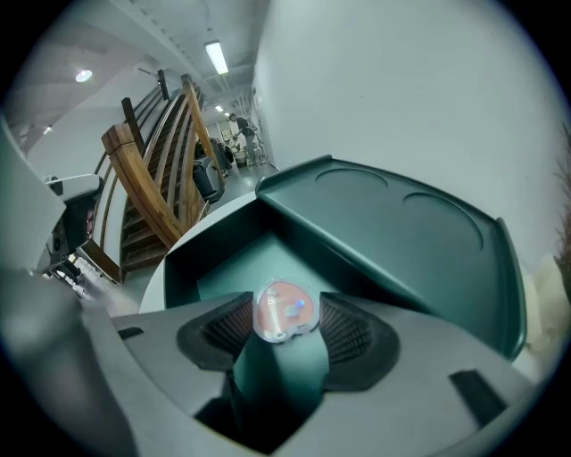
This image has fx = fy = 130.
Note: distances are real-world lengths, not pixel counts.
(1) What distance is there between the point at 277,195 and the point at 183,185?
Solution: Looks like 1802 mm.
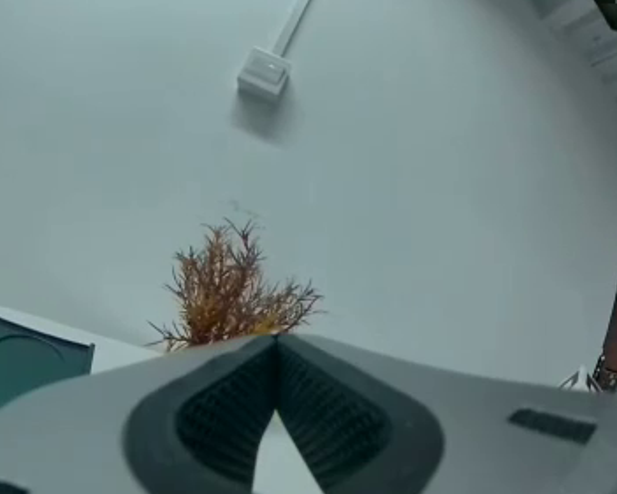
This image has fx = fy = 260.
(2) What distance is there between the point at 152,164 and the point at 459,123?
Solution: Looks like 741 mm.
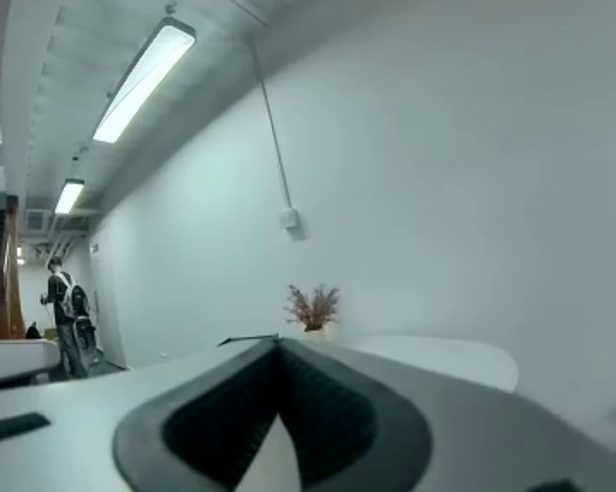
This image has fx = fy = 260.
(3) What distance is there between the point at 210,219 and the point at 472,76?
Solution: Looks like 1602 mm.
